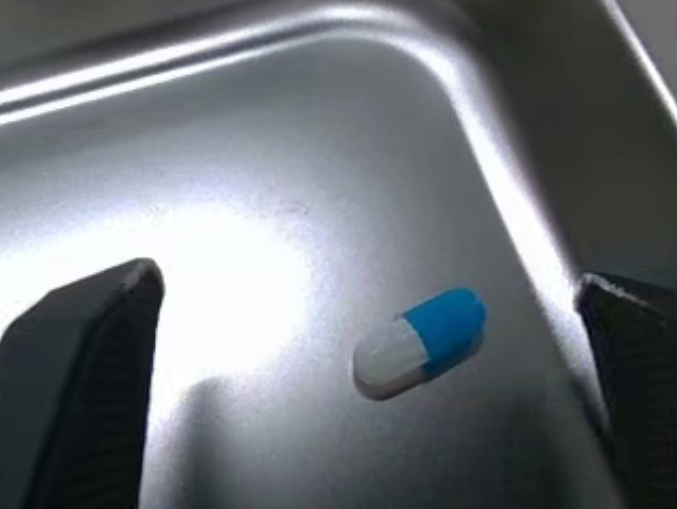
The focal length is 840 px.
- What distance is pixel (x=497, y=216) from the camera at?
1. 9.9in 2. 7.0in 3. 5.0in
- 3
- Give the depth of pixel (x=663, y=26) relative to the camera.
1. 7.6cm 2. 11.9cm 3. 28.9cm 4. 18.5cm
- 2
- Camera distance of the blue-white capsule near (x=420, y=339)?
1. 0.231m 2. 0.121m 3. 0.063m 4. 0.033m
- 2
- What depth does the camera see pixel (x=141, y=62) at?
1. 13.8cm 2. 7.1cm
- 1
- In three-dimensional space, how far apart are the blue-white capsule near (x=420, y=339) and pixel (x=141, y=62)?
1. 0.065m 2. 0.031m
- 1
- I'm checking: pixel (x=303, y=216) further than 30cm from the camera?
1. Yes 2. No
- 2
